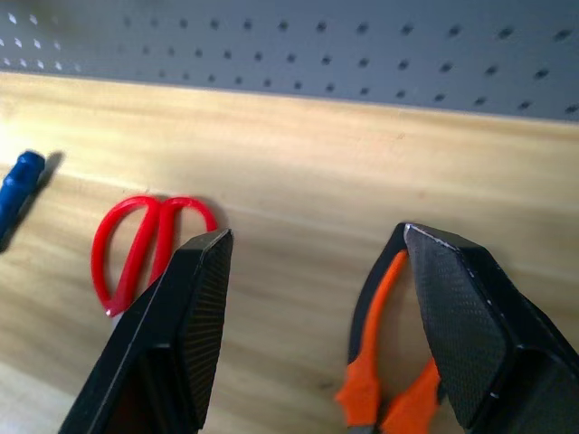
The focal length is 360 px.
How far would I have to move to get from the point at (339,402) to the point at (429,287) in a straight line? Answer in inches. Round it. ~4 inches
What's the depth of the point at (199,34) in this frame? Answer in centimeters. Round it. Its depth is about 25 centimeters.
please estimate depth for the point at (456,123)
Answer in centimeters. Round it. 23 centimeters.
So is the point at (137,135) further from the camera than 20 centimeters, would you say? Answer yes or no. Yes.
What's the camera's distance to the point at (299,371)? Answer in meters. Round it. Approximately 0.18 meters.
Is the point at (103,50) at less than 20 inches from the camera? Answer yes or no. Yes.
